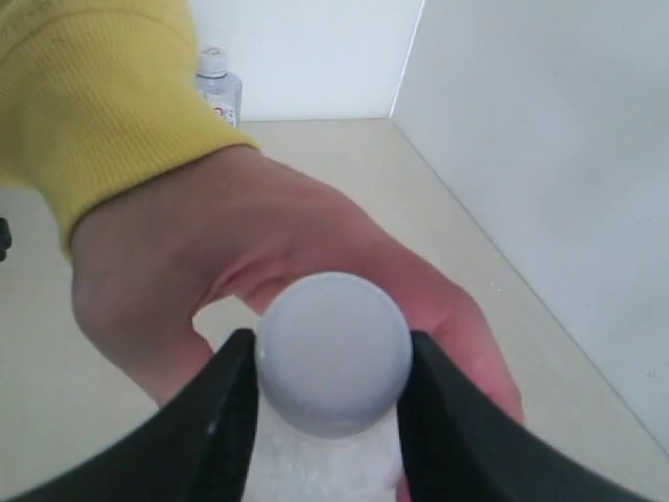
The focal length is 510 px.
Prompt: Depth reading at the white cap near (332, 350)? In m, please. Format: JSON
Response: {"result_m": 0.102}

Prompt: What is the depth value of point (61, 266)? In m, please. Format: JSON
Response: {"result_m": 0.566}

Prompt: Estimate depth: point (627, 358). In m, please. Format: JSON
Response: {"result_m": 0.543}

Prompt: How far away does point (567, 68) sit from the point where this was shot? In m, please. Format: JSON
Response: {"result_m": 0.581}

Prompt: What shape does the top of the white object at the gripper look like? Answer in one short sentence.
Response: It looks round, like a circle.

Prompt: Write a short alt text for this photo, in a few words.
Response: Hand and black gripper at a white-capped object

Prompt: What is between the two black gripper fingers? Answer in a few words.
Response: A round white cap

